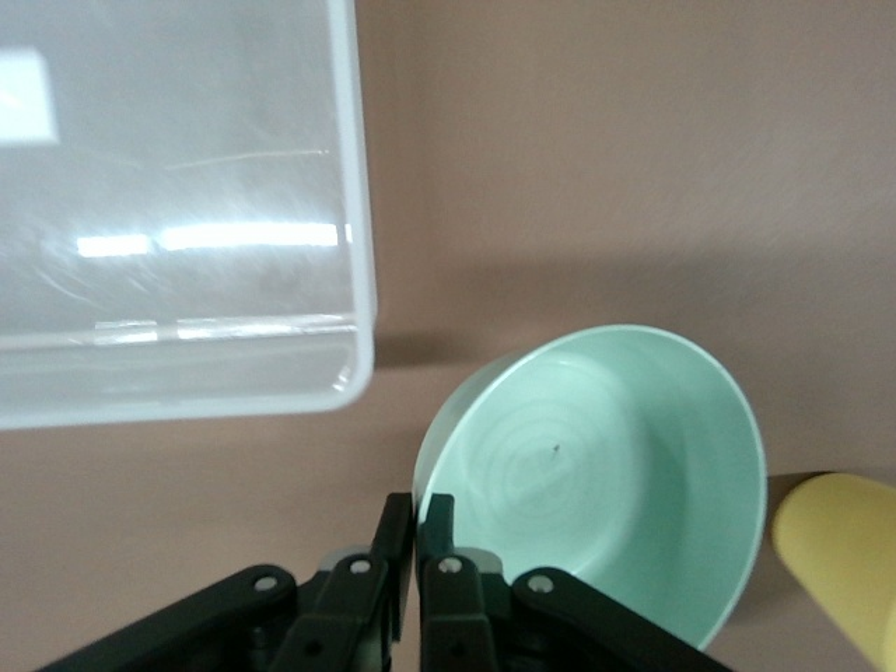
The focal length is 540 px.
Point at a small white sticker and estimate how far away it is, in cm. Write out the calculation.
Location: (25, 97)
Endpoints: (29, 49), (29, 143)
Size in pixels = 143 − 49 = 94 px
True size ≈ 3.8 cm
Distance from the camera = focal length × true size / size in pixels = 540 × 3.8 / 94 = 21.8 cm
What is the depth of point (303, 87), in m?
0.232
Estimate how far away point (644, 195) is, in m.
0.244
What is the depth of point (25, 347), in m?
0.245
